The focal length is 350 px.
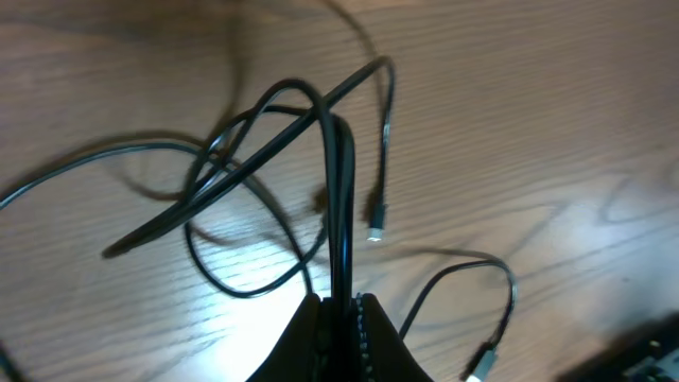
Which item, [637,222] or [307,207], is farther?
[637,222]

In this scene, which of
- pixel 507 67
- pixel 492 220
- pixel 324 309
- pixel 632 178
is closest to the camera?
pixel 324 309

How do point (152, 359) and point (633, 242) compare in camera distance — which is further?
point (633, 242)

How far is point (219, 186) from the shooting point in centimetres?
20.6

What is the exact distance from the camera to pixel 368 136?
0.23 meters

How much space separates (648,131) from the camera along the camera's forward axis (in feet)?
1.10

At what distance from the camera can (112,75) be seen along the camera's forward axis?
0.583 ft

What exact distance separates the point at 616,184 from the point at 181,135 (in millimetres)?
384

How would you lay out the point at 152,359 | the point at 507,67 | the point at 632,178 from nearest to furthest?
the point at 152,359 < the point at 507,67 < the point at 632,178

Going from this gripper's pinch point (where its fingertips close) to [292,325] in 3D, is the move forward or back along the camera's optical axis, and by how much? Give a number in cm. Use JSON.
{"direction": "back", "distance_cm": 2.1}

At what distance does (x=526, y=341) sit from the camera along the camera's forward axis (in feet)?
1.08

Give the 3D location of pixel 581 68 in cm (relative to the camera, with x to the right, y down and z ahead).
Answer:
(20.3, -10.4, 28.9)

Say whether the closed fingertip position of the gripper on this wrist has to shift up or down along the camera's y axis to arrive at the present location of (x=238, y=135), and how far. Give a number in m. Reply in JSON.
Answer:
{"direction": "up", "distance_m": 0.067}

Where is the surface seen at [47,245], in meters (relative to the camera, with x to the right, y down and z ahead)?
(-0.157, 0.029, 0.181)

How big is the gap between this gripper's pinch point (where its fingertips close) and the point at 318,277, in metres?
0.15

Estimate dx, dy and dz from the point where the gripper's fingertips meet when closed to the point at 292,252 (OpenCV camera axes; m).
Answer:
(-0.032, 0.007, 0.135)

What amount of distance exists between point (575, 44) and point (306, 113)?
0.24 metres

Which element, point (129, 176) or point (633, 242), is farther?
point (633, 242)

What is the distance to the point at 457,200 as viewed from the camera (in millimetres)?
269

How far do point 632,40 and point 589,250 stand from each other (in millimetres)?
196

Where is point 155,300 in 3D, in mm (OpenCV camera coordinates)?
(-112, 66, 206)

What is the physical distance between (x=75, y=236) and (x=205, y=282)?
74 mm

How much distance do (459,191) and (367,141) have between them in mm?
89

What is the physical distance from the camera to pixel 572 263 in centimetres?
33.0

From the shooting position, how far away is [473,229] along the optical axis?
0.28 metres

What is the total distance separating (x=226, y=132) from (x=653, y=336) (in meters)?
0.51

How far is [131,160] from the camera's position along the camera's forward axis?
188 mm
